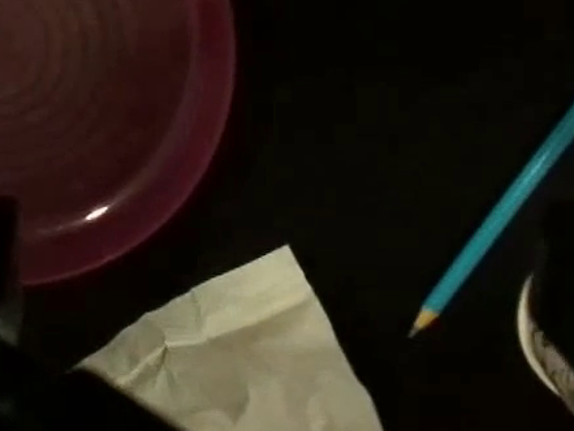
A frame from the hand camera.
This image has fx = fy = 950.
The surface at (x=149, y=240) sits 15.0 inches from the camera.
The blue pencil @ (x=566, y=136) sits 14.3 inches from the camera.
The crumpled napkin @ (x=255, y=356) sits 15.5 inches from the camera.
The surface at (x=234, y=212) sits 14.8 inches from the camera.
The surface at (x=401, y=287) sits 15.3 inches from the camera.
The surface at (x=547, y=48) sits 13.9 inches from the camera.
